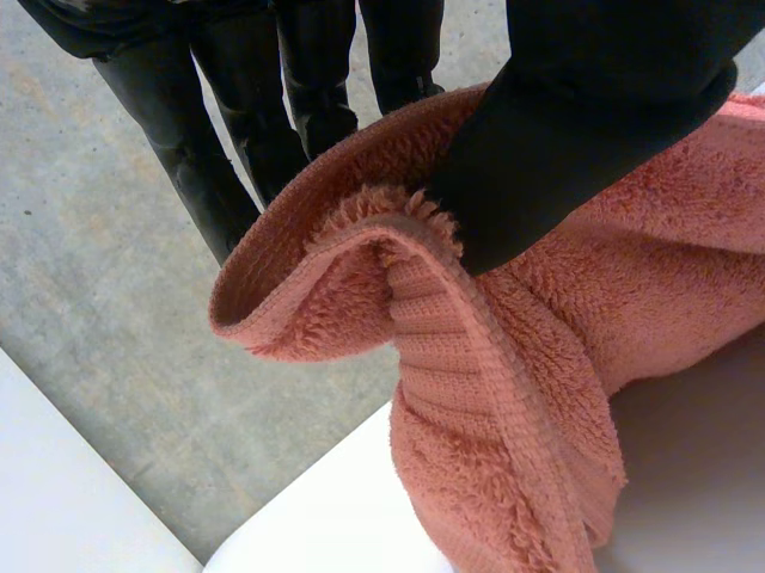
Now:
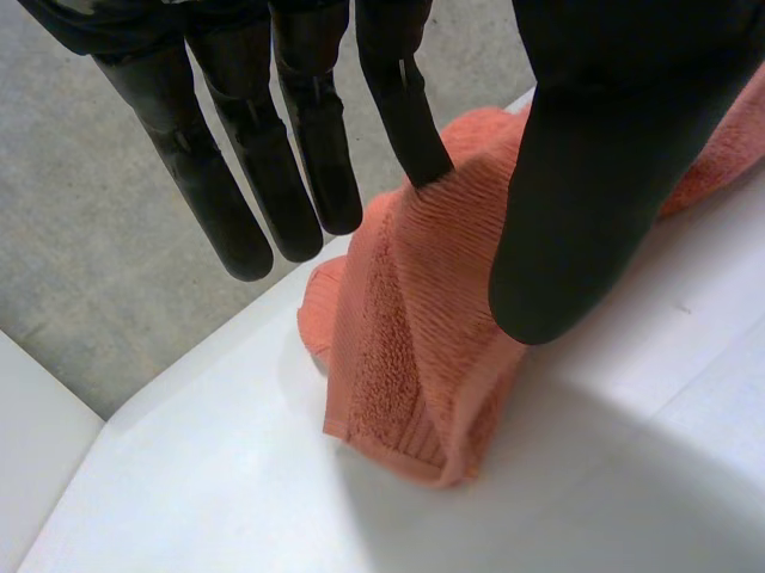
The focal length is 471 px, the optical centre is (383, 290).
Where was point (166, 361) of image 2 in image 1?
[262, 498]
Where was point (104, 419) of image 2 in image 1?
[202, 563]
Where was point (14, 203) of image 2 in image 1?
[135, 351]
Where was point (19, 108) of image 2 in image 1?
[147, 267]
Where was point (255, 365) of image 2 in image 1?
[363, 523]
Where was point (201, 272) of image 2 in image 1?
[297, 408]
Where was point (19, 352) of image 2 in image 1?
[129, 494]
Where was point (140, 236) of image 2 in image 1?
[242, 376]
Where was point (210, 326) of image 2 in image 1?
[305, 462]
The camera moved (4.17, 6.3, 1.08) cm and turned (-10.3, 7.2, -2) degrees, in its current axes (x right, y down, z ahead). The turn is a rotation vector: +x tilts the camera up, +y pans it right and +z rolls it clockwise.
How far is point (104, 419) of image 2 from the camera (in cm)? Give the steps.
Same point in image 1: (202, 563)
Lens distortion: small
Without the rotation = (202, 563) rotated by (10.3, -7.2, 2) degrees = (141, 464)
Parallax in y = 464 - 419 = 45 px
Pixels from centre = 464 - 290 = 174 px
Depth = (focal length * move down - pixels from centre * move ahead) / parallax = (471 * 6.3 - 174 * 1.08) / 45 = (2967.3 - 187.92) / 45 = 2779.38 / 45 = 61.8 cm
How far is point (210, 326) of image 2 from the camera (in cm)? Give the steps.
Same point in image 1: (305, 462)
Lens distortion: small
Without the rotation = (305, 462) rotated by (10.3, -7.2, 2) degrees = (243, 371)
Parallax in y = 371 - 326 = 45 px
Pixels from centre = 371 - 290 = 81 px
Depth = (focal length * move down - pixels from centre * move ahead) / parallax = (471 * 6.3 - 81 * 1.08) / 45 = (2967.3 - 87.48) / 45 = 2879.82 / 45 = 64.0 cm
